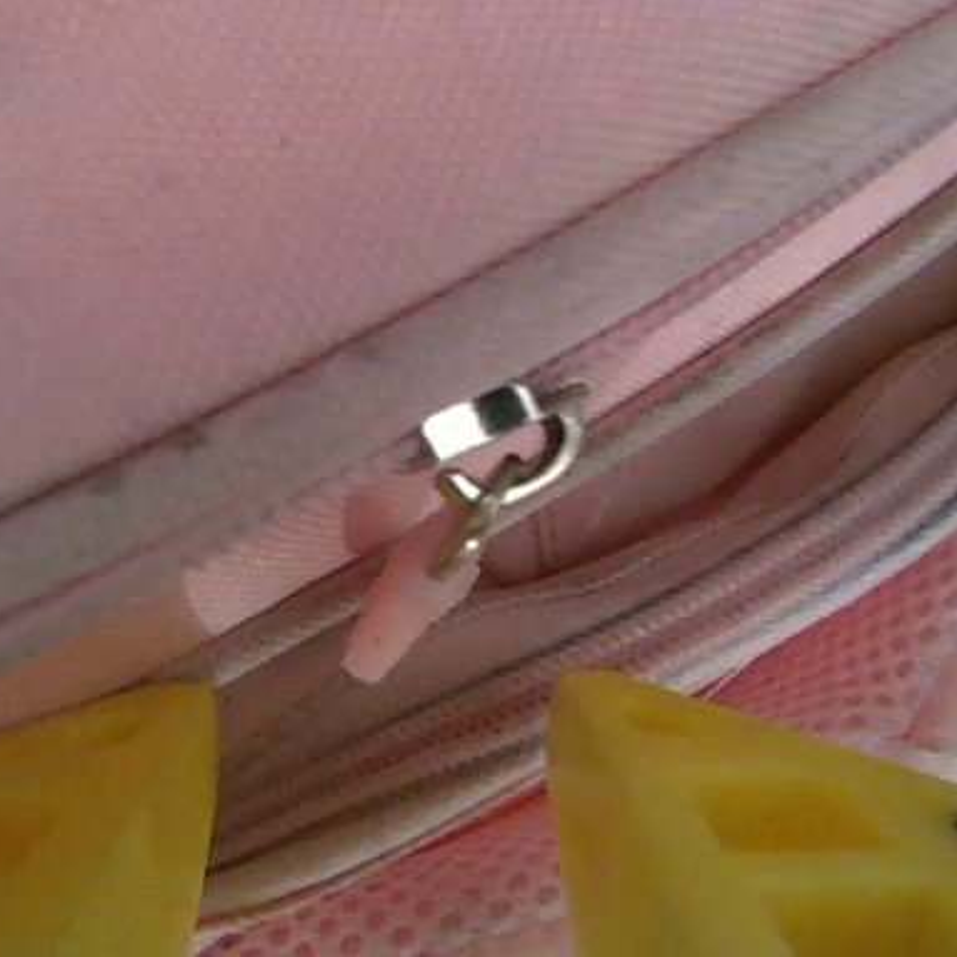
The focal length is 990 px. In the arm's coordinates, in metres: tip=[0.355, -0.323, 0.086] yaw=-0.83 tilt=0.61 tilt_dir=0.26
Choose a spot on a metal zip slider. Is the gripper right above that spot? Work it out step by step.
Metal zip slider: at (428, 570)
Where the gripper would land: (353, 701)
Offset right in the picture ≈ 0.003 m
Offset up in the picture ≈ 0.015 m
Picture right, in the arm's axes = (cos(yaw), sin(yaw)) = (cos(-0.83), sin(-0.83)) = (0.675, -0.738)
Picture up, in the arm's axes = (-sin(yaw), cos(yaw)) = (0.738, 0.675)
Move = offset right × picture right + offset up × picture up = 0.003 × (0.675, -0.738) + 0.015 × (0.738, 0.675) = (0.013, 0.008) m
Target = tip + move = (0.355, -0.323) + (0.013, 0.008) = (0.368, -0.315) m
Length of the move = √(0.013² + 0.008²) = 0.015 m
Lined up (within 0.02 m)? 0.015 < 0.02, so yes
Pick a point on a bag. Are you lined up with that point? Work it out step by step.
Bag: at (78, 146)
Where the gripper would land: (353, 701)
Offset right in the picture ≈ -0.028 m
Offset up in the picture ≈ 0.048 m
Picture right, in the arm's axes = (cos(yaw), sin(yaw)) = (cos(-0.83), sin(-0.83)) = (0.675, -0.738)
Picture up, in the arm's axes = (-sin(yaw), cos(yaw)) = (0.738, 0.675)
Move = offset right × picture right + offset up × picture up = -0.028 × (0.675, -0.738) + 0.048 × (0.738, 0.675) = (0.017, 0.053) m
Target = tip + move = (0.355, -0.323) + (0.017, 0.053) = (0.372, -0.270) m
Length of the move = √(0.017² + 0.053²) = 0.056 m
Lined up (within 0.02 m)? 0.056 ≥ 0.02, so no
